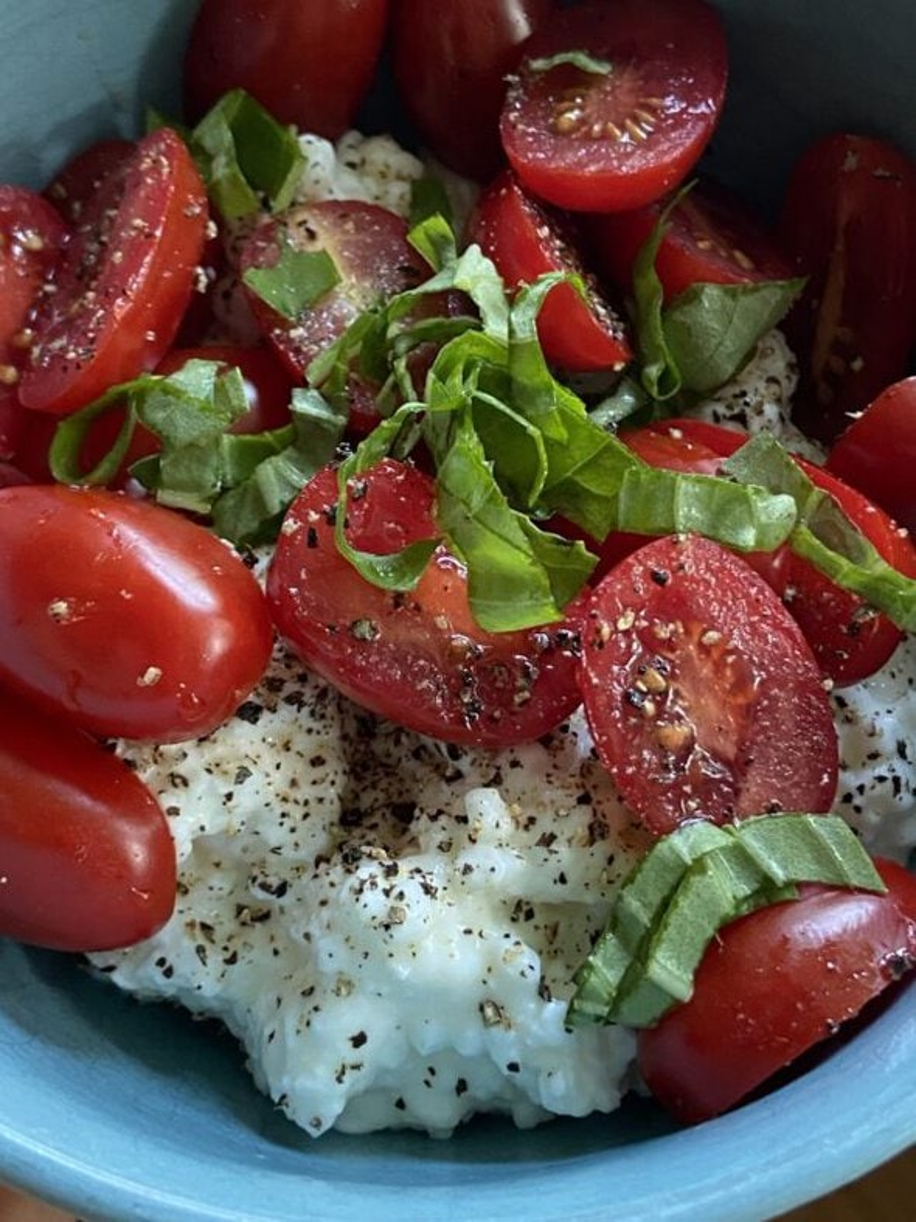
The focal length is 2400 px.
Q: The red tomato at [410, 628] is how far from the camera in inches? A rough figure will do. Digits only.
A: 9
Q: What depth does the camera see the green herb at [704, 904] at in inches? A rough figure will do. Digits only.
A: 8
